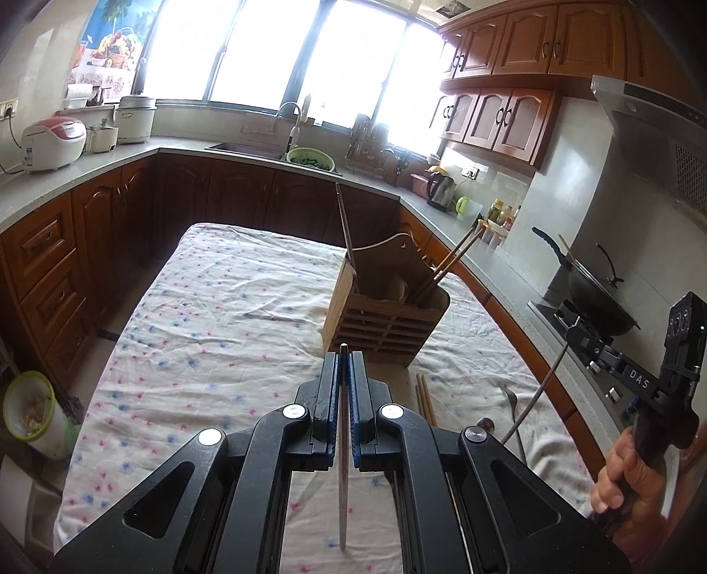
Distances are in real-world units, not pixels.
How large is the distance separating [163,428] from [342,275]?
28.8 cm

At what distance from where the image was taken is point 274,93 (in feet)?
5.354

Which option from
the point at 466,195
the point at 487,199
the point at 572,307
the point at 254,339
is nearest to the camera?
the point at 254,339

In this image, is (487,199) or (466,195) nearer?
(487,199)

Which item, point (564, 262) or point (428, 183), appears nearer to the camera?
point (564, 262)

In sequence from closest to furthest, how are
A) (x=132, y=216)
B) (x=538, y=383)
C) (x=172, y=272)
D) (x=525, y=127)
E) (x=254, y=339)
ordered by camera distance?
(x=254, y=339) → (x=172, y=272) → (x=538, y=383) → (x=525, y=127) → (x=132, y=216)

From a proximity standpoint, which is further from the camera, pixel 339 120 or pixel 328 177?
pixel 339 120

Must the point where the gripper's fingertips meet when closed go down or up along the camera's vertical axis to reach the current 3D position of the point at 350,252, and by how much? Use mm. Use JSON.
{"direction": "up", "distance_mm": 83}

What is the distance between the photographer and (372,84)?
1.678 m

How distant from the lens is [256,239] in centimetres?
61.1

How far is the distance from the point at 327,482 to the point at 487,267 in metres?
0.882

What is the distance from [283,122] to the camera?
160.2 cm

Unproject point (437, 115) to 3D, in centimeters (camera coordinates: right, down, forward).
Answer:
(71.7, -128.7, 161.8)

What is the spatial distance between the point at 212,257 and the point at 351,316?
0.326m

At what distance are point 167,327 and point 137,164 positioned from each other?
1167 mm

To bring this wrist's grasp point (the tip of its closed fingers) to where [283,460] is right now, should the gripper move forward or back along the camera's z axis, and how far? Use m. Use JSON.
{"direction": "back", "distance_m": 0.072}

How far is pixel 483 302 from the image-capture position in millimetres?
793

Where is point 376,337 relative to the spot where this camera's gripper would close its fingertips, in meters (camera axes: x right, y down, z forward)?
(0.050, 0.030, 0.238)

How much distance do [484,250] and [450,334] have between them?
0.736 meters

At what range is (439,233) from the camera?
1072 millimetres

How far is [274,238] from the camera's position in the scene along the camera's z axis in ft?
2.094

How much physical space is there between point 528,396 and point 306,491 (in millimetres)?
461

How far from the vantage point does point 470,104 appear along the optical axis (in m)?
1.261

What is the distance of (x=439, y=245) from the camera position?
1076 millimetres

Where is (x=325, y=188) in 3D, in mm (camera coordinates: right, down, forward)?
(-80, -546, 1398)

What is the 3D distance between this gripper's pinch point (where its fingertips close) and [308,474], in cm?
18.6

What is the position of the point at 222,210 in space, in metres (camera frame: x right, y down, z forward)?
(-0.654, -0.439, 1.375)
